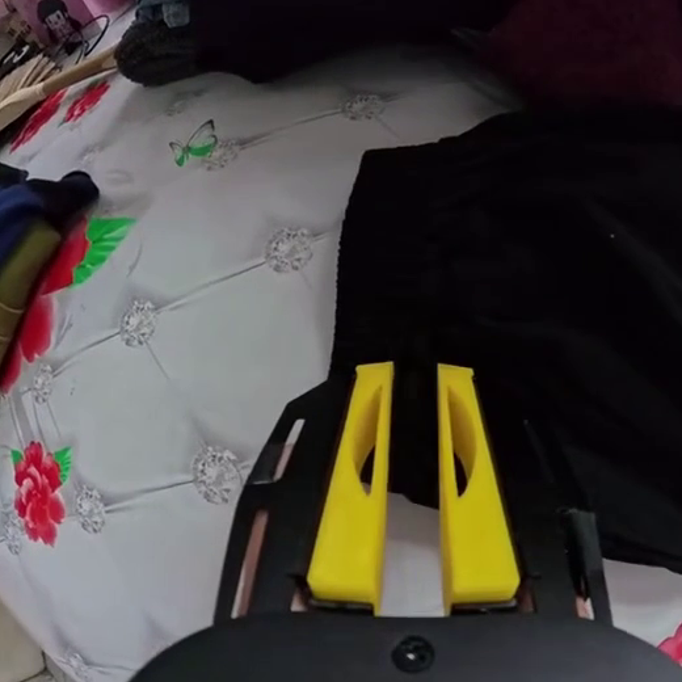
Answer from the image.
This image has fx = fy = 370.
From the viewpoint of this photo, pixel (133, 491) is 26.0 cm away.
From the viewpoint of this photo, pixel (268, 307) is 27.2 cm away.
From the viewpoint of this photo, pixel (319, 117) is 32.1 cm away.
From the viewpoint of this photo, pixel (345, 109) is 31.8 cm away.
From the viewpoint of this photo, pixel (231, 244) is 29.7 cm away.
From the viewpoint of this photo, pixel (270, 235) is 29.0 cm away.
